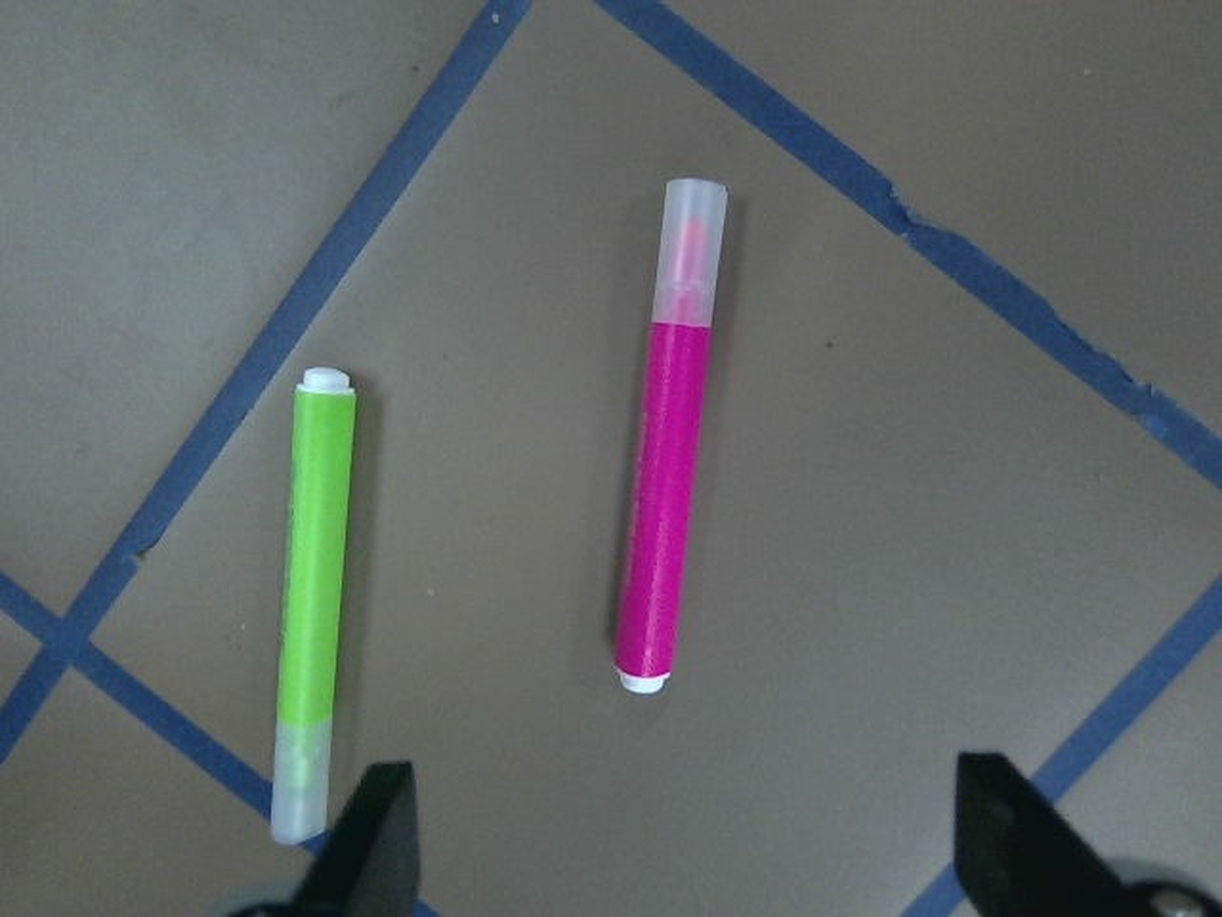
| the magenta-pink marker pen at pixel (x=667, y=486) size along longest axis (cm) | 13.1 |
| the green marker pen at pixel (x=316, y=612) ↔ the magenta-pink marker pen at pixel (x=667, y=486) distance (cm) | 10.1 |
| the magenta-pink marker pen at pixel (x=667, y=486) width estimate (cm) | 1.5 |
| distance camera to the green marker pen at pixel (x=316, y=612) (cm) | 23.9 |
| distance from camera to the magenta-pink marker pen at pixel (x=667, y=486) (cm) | 22.3 |
